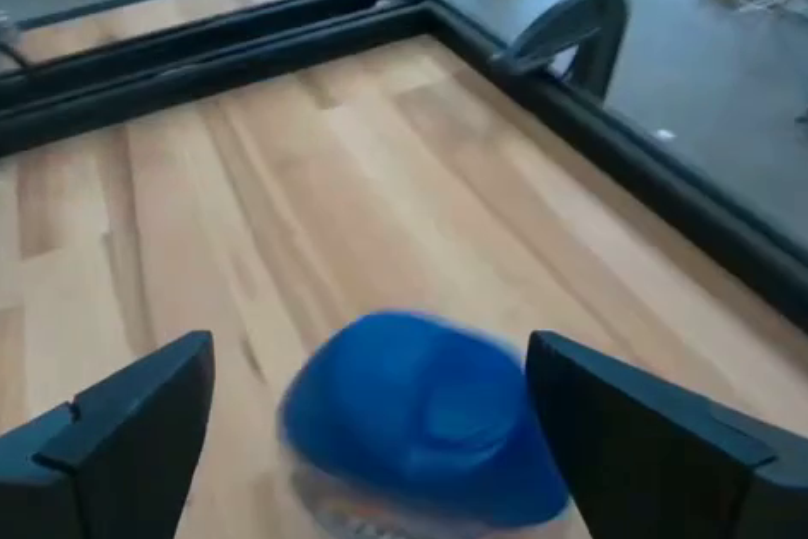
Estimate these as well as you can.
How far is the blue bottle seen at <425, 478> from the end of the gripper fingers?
The gap is 1.0 in.
